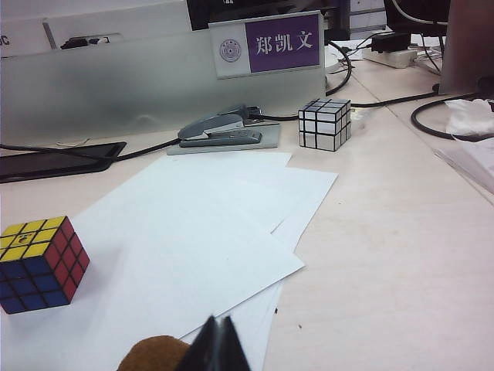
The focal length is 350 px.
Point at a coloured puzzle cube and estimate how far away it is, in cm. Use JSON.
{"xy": [38, 262], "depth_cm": 28.7}
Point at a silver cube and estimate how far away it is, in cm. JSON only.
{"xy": [324, 122], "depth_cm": 48.8}
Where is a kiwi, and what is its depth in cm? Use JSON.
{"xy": [153, 355], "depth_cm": 20.5}
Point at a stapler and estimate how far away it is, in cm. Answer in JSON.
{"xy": [228, 129], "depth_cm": 55.5}
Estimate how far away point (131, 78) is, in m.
0.625
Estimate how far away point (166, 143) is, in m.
0.589
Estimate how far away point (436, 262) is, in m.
0.299
